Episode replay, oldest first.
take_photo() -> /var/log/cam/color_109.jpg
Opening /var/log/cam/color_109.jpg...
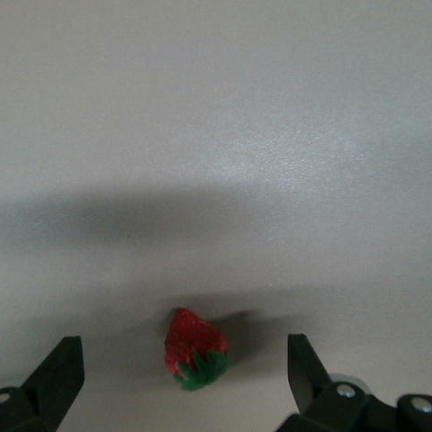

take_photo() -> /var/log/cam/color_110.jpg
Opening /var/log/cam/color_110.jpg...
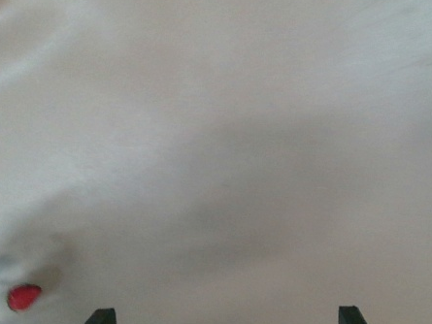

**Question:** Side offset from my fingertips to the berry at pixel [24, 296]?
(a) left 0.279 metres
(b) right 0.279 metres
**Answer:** a

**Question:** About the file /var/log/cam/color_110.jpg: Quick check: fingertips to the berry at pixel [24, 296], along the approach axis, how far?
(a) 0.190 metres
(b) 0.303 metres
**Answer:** b

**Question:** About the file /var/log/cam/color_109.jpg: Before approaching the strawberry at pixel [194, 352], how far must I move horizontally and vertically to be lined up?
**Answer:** Right 0.003 metres, down 0.005 metres.

